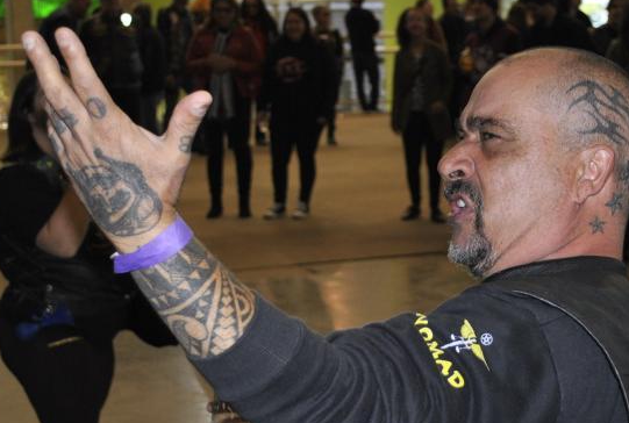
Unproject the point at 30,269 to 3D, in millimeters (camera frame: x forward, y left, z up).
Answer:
(4329, 808, -166)

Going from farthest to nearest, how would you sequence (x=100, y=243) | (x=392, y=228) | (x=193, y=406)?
(x=392, y=228) → (x=193, y=406) → (x=100, y=243)

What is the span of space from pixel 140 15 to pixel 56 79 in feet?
47.8

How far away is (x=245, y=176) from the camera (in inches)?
466

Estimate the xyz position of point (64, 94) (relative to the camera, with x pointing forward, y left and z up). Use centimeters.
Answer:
(151, 25, 12)

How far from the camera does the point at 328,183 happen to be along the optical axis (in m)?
14.0

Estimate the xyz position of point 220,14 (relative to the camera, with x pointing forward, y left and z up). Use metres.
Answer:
(12.20, 0.75, 1.58)

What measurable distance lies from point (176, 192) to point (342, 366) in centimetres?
25

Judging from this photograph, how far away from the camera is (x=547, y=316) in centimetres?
175

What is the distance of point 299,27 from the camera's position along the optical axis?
11.6 m

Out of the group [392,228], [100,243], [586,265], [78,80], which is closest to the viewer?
[78,80]

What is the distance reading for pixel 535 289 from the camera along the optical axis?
5.88 ft

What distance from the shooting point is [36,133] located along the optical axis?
4.36m

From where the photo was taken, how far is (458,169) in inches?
77.2

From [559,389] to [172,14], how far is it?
15674 millimetres

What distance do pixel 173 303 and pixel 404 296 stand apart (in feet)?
23.8

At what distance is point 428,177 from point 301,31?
1645 mm

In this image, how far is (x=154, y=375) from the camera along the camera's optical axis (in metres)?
7.33

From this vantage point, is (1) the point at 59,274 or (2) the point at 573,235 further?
(1) the point at 59,274

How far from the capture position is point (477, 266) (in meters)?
1.96

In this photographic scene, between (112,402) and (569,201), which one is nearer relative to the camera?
(569,201)

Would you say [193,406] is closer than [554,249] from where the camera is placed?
No

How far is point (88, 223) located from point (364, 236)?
268 inches
